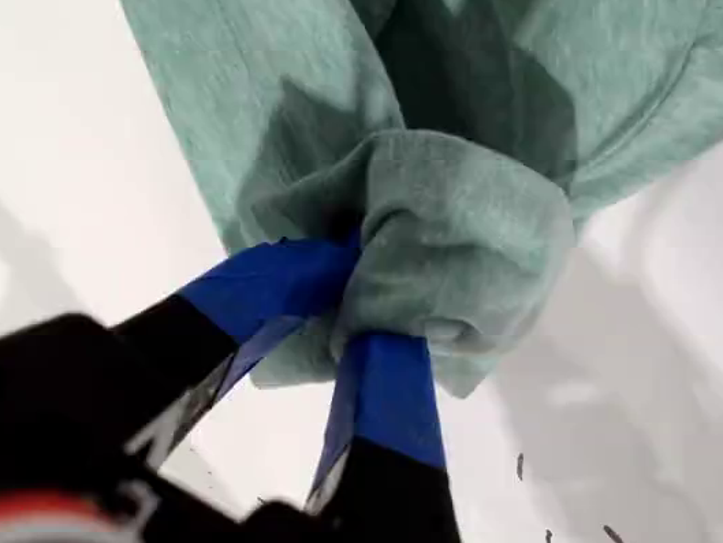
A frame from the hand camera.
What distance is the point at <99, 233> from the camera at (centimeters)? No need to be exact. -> 31
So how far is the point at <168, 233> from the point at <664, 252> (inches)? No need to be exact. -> 8
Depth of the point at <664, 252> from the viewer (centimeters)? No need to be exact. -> 20
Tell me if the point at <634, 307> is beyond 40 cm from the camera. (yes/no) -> No
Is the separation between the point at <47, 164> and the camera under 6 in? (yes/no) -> No
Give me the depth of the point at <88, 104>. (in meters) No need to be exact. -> 0.29
